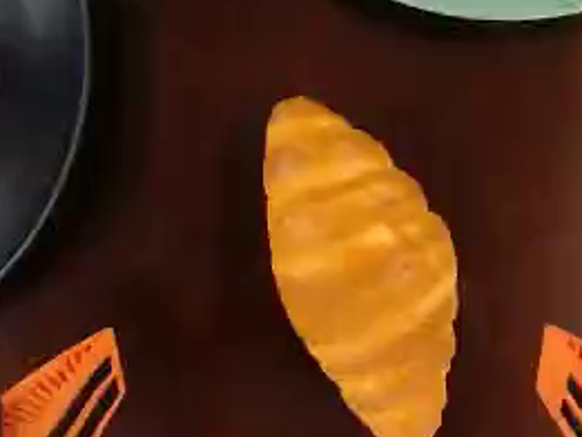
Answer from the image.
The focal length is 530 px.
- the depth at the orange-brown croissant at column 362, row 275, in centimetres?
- 18.2 cm, roughly.
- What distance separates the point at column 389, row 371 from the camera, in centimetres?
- Roughly 19.0 cm from the viewpoint.
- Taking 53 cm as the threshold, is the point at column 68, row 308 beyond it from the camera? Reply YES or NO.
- NO
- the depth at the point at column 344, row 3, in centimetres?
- It's about 22.6 cm away.
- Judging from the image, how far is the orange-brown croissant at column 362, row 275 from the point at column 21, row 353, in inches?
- approx 6.3 in
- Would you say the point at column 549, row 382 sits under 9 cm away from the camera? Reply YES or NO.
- NO
